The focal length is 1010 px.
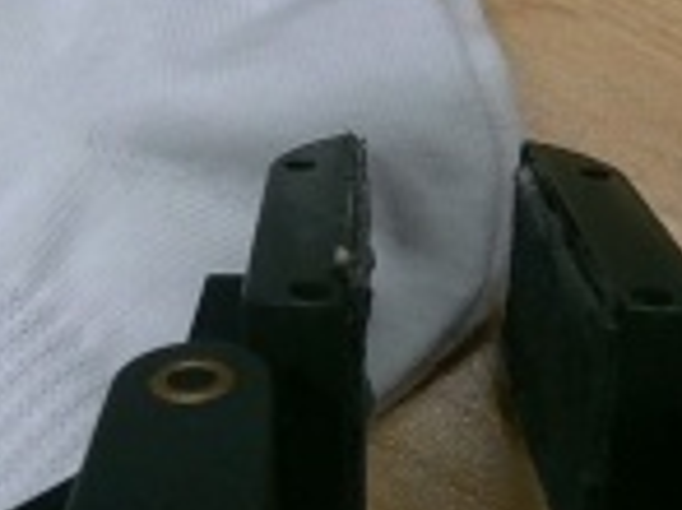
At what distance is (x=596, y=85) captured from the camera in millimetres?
125

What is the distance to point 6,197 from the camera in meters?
0.12

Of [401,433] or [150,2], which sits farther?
[150,2]

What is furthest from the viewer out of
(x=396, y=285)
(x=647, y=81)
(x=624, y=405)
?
(x=647, y=81)

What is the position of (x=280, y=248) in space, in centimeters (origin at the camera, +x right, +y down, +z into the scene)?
(-0.4, -0.1, 7.6)

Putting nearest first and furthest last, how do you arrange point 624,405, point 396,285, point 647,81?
1. point 624,405
2. point 396,285
3. point 647,81

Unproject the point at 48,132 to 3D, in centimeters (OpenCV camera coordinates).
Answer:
(-3.6, -1.5, 12.6)

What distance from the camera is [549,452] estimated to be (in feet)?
0.27

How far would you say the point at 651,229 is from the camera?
7.7 cm

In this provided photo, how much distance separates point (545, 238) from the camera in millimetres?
82

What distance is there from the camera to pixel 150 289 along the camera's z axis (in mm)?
105

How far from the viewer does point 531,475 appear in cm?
10.5

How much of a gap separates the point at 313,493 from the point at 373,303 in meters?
0.03

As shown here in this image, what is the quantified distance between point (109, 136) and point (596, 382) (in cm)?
6.6

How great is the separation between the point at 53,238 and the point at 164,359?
0.05 metres

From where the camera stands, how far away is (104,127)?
0.12m

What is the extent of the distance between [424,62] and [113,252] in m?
0.04

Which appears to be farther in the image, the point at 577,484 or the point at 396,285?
the point at 396,285

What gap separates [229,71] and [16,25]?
40 mm

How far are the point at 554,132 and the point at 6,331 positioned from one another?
0.226 ft

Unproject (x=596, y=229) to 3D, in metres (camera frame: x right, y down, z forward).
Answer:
(0.020, -0.002, 0.077)

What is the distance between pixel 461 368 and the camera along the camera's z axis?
0.10m

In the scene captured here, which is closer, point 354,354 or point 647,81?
point 354,354
